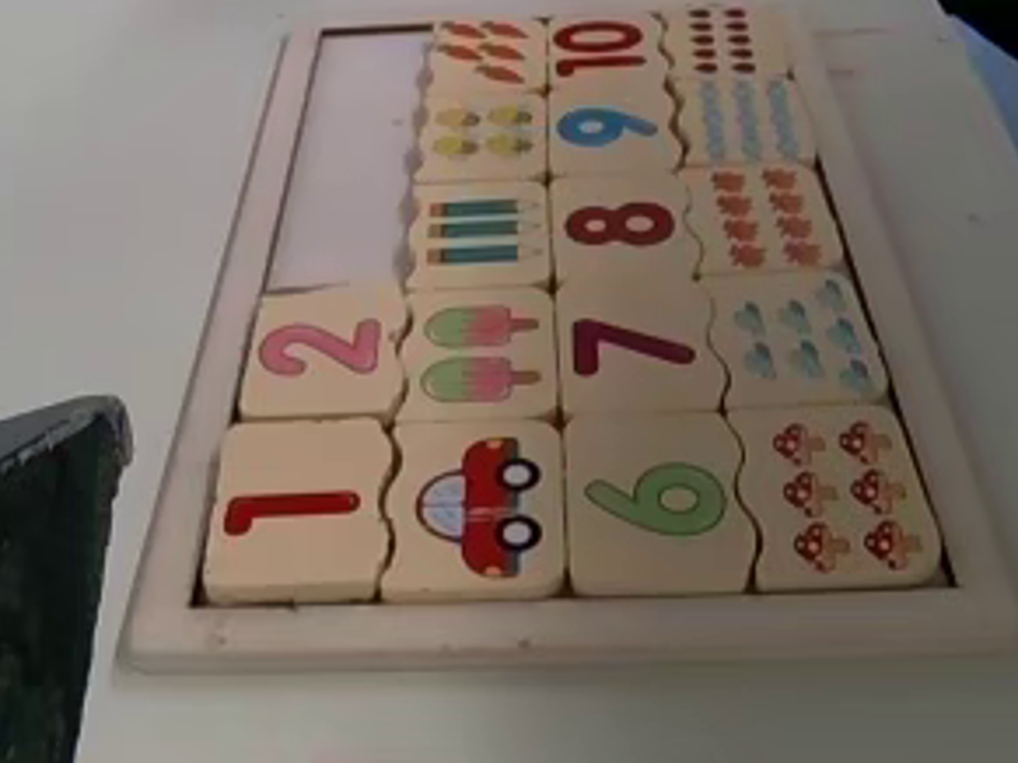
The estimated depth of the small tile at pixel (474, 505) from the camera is 217 millimetres.
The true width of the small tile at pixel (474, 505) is 27 millimetres.
